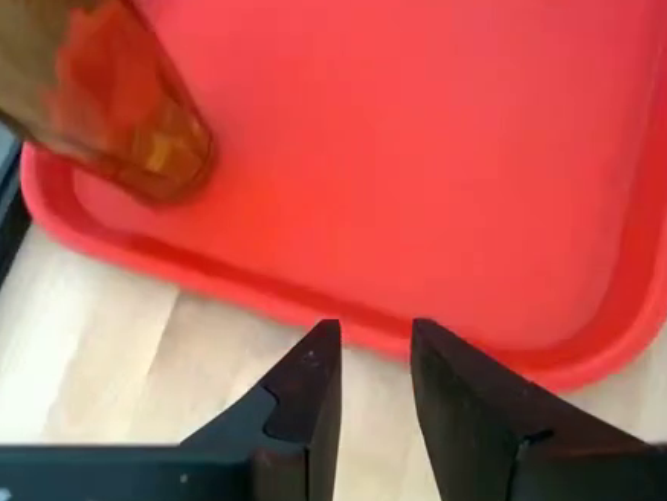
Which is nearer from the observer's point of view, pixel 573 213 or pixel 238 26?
pixel 573 213

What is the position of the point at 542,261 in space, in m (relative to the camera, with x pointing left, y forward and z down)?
(-0.102, 0.241, 0.006)

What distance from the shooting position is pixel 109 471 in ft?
0.11

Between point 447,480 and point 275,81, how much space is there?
26.3cm

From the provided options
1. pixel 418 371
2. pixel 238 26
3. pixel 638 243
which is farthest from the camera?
pixel 238 26

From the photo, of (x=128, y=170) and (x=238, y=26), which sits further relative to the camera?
(x=238, y=26)

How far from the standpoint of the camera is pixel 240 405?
6.7 cm

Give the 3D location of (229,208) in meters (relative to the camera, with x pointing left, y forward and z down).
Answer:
(0.058, 0.278, -0.023)

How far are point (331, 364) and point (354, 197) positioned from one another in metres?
0.19

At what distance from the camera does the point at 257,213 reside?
275 millimetres

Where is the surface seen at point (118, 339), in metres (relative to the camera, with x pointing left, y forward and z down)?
(0.117, 0.266, 0.049)

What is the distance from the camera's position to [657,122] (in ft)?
0.81

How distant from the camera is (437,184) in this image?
0.26 m

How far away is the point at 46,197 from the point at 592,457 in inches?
11.94

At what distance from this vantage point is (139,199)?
282 mm

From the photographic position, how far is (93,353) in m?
0.27

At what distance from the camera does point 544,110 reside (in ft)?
0.86

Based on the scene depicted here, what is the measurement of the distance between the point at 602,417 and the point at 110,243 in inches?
10.04

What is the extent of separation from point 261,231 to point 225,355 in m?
0.07

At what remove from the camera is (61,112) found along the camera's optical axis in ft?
0.65

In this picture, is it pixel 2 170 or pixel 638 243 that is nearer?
pixel 638 243

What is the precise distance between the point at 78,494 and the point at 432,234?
23.1cm

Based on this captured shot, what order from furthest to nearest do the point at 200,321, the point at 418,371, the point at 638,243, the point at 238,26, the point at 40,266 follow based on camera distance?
1. the point at 238,26
2. the point at 40,266
3. the point at 200,321
4. the point at 638,243
5. the point at 418,371
